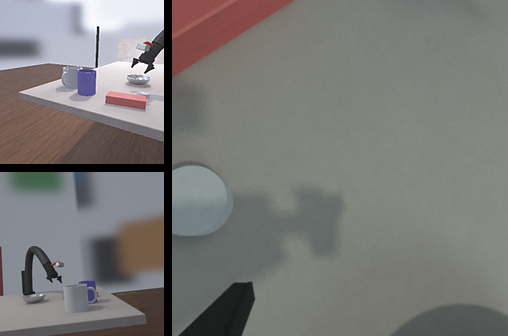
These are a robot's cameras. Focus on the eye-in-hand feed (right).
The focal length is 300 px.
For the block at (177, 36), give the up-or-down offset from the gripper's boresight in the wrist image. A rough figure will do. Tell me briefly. Move 0.06 meters up.
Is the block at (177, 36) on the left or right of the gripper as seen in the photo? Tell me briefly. Left, I think.
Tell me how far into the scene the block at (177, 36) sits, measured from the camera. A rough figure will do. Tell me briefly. About 0.16 meters from the camera.
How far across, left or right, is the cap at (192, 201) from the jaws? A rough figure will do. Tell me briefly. For the cap at (192, 201): 0.09 meters to the left.
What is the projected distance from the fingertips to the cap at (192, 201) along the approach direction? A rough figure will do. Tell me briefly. That'd be 0.07 meters.
